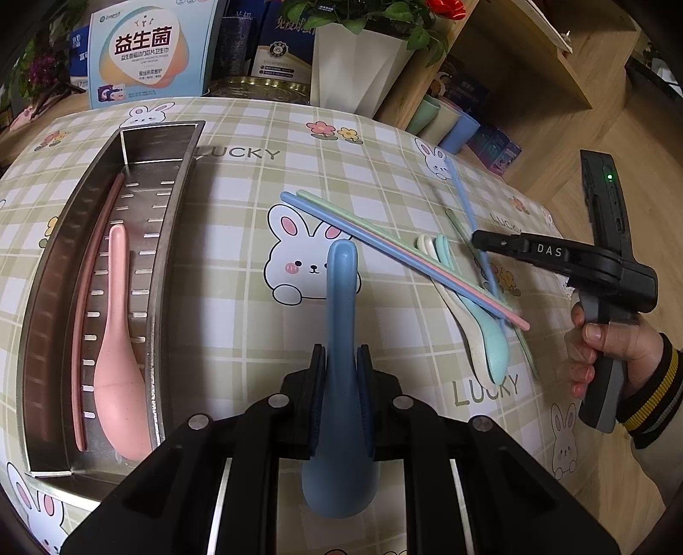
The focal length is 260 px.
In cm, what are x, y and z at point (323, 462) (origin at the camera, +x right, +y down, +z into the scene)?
(-0.7, 7.8, 9.5)

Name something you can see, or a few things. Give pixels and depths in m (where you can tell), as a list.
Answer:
- blue spoon [342,299]: 0.135 m
- sleeve [653,397]

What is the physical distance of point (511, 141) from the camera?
50.9 cm

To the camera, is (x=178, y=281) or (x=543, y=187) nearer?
(x=178, y=281)

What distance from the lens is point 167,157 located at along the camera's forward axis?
0.20 m

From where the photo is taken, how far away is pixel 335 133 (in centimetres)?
32.2

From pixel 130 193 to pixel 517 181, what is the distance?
80.0cm

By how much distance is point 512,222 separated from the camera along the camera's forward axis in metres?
0.38

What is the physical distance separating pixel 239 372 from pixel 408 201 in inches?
9.60

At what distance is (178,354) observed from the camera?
0.408 feet

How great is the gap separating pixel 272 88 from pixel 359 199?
41.2cm

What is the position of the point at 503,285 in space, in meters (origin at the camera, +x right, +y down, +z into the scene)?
(0.191, 0.002, 0.264)

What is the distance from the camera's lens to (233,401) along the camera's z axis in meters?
0.12

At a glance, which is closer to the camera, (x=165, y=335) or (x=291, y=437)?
(x=291, y=437)

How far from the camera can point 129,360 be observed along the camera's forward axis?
0.11 m

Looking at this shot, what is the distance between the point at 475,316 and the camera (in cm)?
19.5

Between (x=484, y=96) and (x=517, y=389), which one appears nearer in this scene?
(x=517, y=389)

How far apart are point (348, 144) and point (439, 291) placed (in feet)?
0.74
